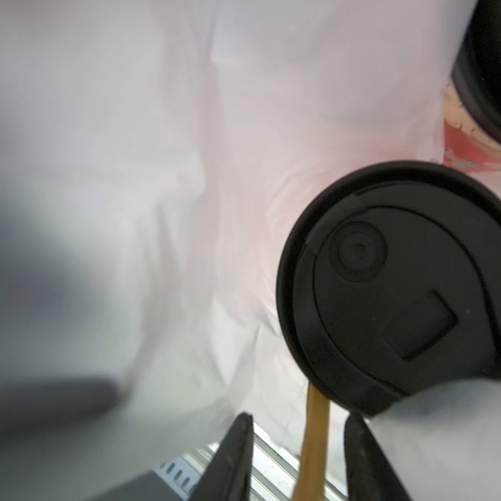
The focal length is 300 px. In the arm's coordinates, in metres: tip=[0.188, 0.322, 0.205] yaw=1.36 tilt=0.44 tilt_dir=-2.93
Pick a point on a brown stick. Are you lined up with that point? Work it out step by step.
Brown stick: pixel (311, 468)
Spot straight below the gripper: (305, 408)
Offset right in the image: about 0.004 m
Offset up in the image: about -0.011 m
Image right, in the arm's axes = (cos(yaw), sin(yaw)) = (cos(1.36), sin(1.36)) = (0.209, 0.978)
Image up, in the arm's axes = (-sin(yaw), cos(yaw)) = (-0.978, 0.209)
Move = offset right * image right + offset up * image up = 0.004 * (0.209, 0.978) + (-0.011) * (-0.978, 0.209) = (0.012, 0.002) m
New position = tip + move = (0.188, 0.322) + (0.012, 0.002) = (0.200, 0.324) m
Length of the move = sqrt(0.012^2 + 0.002^2) = 0.012 m
Lined up (within 0.02 m)? 0.012 < 0.02, so yes
